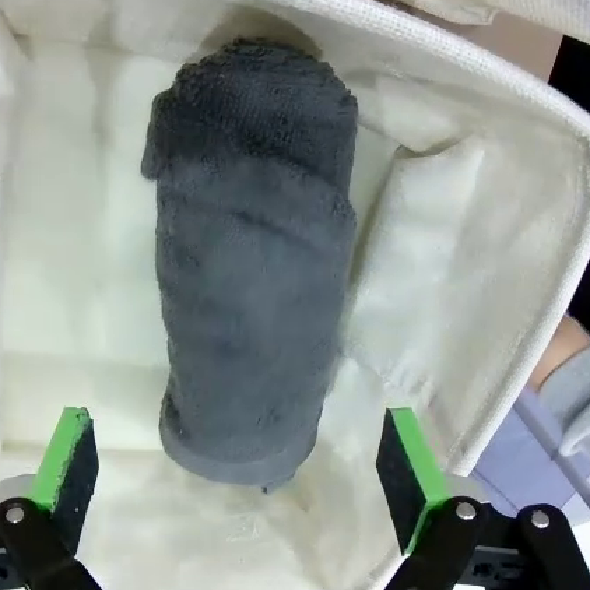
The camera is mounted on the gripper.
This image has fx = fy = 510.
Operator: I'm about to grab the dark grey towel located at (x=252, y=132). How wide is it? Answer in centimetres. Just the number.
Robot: 7.2
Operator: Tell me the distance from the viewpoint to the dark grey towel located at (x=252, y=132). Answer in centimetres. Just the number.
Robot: 15.5
